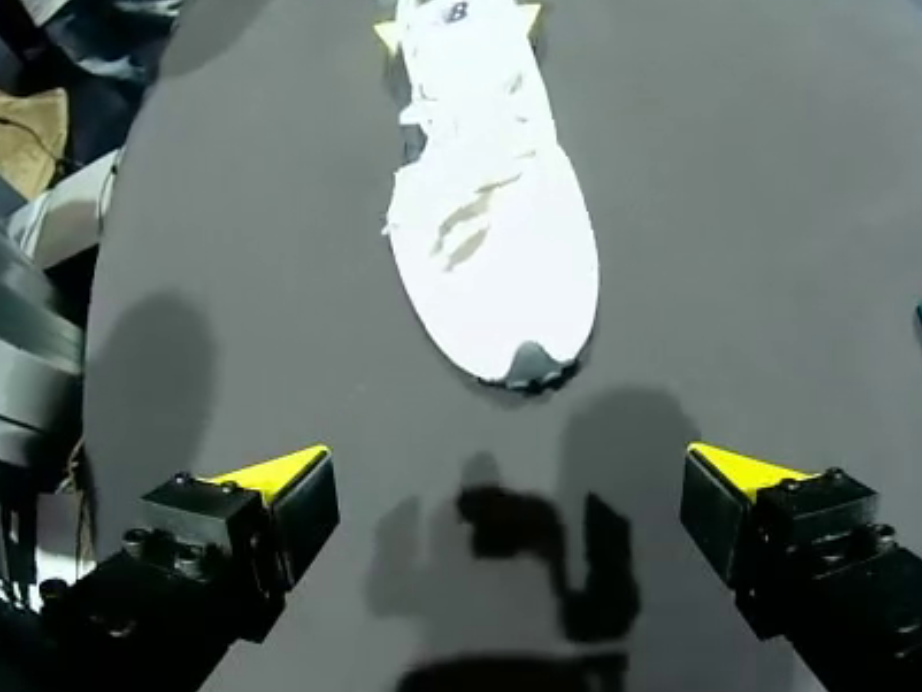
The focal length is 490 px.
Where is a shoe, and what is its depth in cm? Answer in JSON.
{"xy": [490, 235], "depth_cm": 22.0}
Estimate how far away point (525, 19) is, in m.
0.303
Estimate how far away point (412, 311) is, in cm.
27.7
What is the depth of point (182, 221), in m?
0.320
